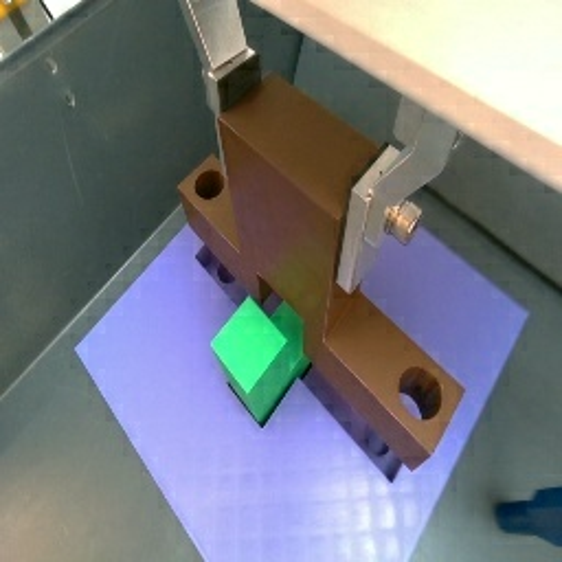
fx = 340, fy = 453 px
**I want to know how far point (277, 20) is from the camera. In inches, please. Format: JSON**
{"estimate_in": 13.9}

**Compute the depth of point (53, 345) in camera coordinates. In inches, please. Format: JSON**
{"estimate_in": 12.0}

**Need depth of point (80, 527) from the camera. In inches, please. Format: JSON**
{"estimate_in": 9.9}

